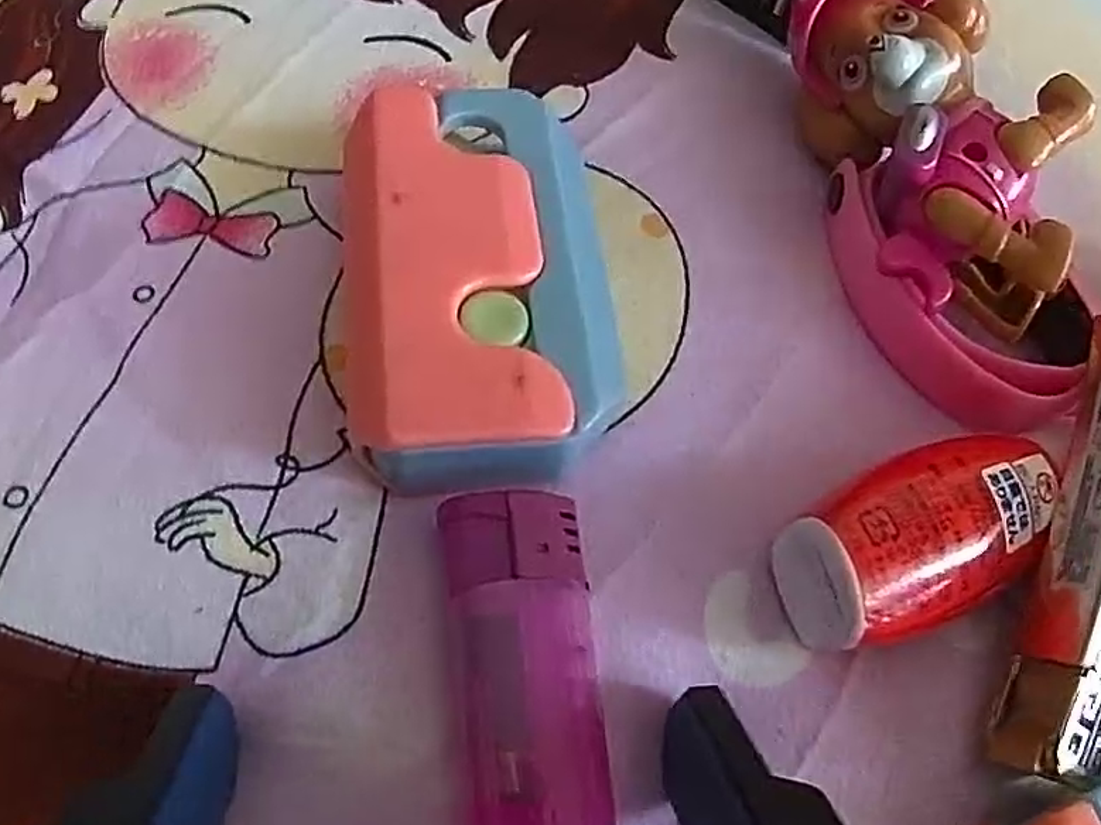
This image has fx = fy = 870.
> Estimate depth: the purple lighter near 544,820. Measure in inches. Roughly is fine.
About 4 in
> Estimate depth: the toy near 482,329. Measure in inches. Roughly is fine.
About 5 in
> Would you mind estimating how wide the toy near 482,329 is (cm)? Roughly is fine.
About 4 cm
